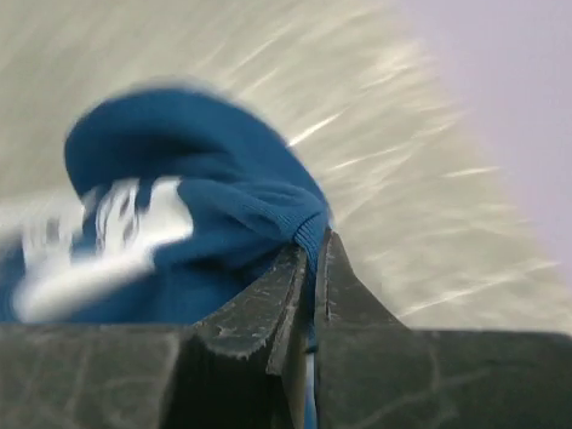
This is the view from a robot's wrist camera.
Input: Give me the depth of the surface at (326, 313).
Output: The depth is 8.5 centimeters.
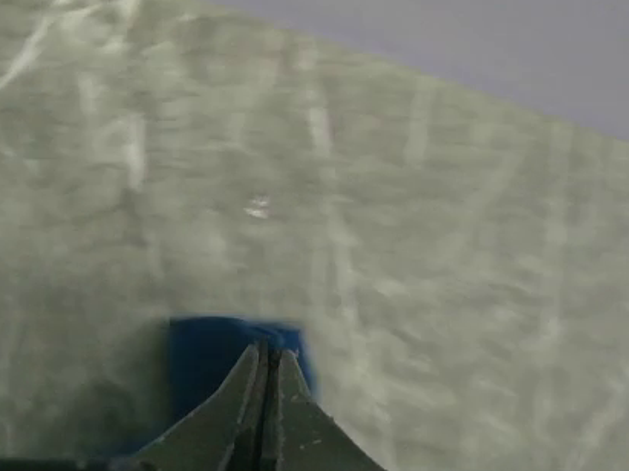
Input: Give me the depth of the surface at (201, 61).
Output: The depth is 27.0 centimeters.
